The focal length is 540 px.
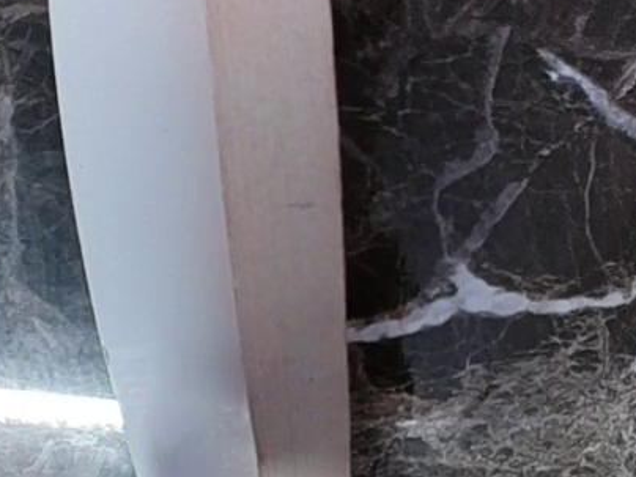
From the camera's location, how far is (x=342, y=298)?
75mm

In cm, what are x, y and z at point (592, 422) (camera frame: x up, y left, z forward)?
(-4.4, -6.7, 11.5)

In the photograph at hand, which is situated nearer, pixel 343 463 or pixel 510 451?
pixel 343 463

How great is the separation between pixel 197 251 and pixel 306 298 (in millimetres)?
20

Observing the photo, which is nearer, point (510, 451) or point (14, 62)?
point (14, 62)

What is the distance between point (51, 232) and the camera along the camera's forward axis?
8.8 centimetres

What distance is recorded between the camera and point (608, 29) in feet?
0.291

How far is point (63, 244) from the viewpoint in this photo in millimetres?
89

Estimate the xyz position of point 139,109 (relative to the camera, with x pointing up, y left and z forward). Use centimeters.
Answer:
(2.0, 2.7, 7.7)

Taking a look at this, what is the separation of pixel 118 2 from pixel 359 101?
0.042 metres

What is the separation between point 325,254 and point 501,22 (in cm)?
5.3

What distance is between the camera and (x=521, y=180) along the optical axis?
0.095 meters

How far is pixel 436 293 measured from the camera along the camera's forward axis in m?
0.100

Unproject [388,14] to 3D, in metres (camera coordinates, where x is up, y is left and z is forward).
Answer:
(0.037, -0.012, 0.084)

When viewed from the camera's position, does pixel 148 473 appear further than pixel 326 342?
Yes

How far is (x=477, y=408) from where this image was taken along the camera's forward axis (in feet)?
0.357

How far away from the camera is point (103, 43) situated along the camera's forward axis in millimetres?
74

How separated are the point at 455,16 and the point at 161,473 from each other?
0.102 meters

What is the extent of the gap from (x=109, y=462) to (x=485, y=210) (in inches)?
3.63

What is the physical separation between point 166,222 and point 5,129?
35mm

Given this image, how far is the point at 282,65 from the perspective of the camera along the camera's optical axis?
2.55 inches
